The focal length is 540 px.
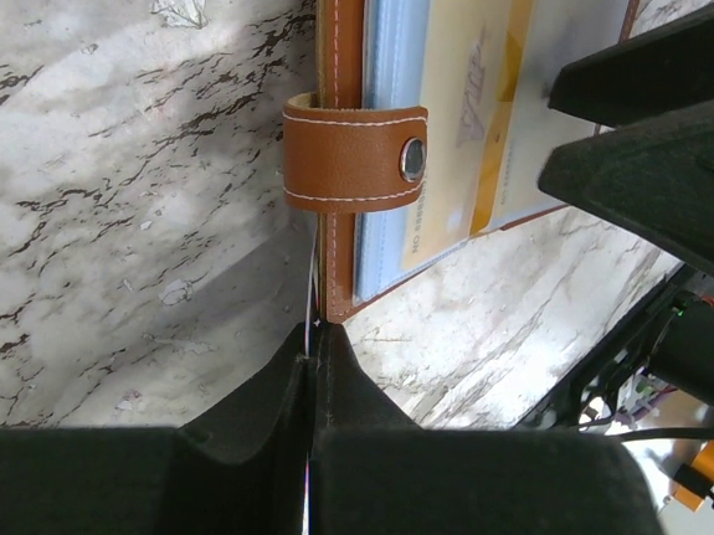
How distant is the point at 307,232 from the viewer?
0.525 ft

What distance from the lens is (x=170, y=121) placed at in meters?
0.12

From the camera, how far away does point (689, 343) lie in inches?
14.39

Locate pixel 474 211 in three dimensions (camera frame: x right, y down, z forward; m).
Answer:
(0.040, -0.019, 0.183)

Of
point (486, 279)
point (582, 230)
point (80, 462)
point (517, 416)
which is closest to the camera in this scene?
point (80, 462)

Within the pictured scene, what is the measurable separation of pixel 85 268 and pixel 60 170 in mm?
24

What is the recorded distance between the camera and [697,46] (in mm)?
164

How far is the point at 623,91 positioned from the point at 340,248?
0.373 feet

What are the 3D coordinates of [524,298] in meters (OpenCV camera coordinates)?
(0.081, 0.015, 0.263)

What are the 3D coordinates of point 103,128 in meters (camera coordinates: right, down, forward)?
(-0.054, -0.030, 0.113)

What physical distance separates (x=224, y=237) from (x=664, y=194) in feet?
0.37

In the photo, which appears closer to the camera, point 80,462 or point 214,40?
point 80,462

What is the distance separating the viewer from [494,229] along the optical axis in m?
0.20

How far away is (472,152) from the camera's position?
0.551 feet

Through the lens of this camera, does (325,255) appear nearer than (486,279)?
Yes

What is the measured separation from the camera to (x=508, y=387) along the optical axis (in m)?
0.29

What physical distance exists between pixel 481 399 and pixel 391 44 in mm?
204

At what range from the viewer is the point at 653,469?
2.102 feet

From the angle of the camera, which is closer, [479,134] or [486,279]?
[479,134]

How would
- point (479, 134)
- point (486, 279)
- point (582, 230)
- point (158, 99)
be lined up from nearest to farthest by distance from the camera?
point (158, 99) → point (479, 134) → point (486, 279) → point (582, 230)

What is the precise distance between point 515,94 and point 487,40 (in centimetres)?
2.9

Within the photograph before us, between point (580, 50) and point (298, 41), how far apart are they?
0.12 meters

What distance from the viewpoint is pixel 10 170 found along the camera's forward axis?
105 millimetres
